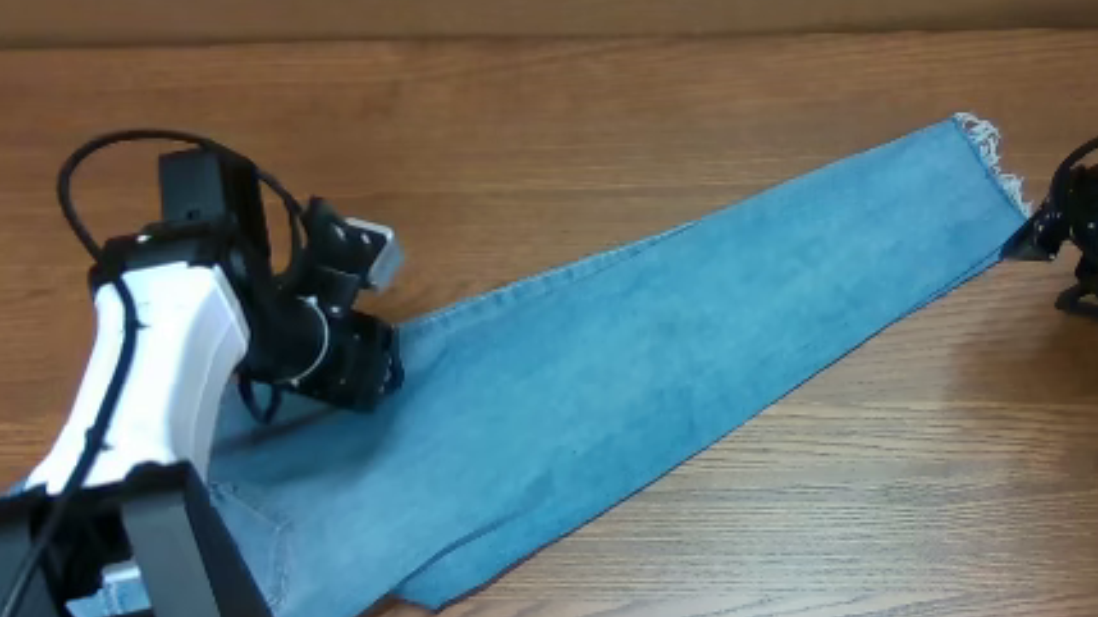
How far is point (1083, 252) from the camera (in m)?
0.77
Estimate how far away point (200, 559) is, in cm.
46.8
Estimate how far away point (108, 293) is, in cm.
59.6
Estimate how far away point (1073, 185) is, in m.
0.80
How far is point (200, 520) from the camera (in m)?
0.47
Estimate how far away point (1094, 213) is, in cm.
78.0
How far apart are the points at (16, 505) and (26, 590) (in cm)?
3.5
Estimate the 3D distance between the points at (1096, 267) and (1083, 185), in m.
0.06
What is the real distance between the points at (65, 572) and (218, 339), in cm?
15.0
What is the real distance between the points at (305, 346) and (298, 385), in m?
0.05
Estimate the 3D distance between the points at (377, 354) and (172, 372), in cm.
27.7
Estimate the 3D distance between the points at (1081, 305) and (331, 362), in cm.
54.0
